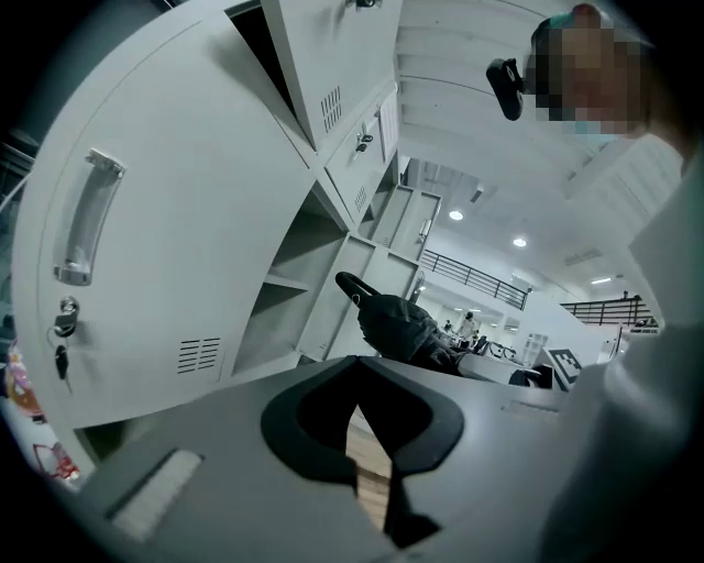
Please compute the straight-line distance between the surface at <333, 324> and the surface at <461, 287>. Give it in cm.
584.9cm

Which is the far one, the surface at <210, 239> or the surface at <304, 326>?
The surface at <304, 326>

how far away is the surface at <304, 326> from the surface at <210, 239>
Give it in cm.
40.3cm

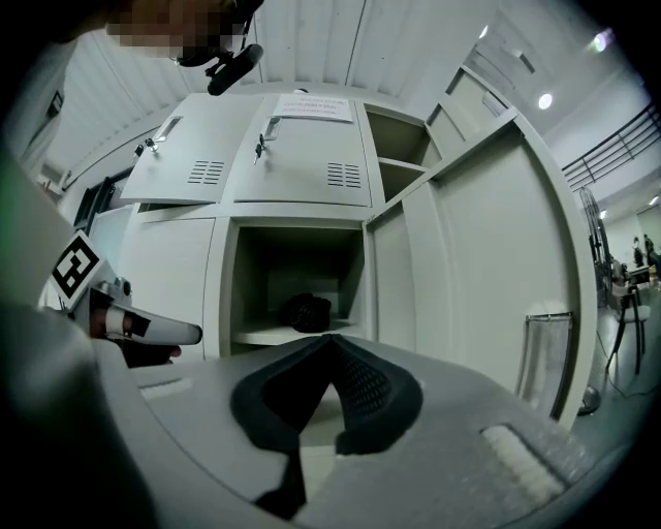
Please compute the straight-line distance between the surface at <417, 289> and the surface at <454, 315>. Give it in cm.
4.8cm

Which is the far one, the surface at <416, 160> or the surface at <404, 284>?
The surface at <416, 160>

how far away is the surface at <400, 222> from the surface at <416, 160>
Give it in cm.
54.3cm

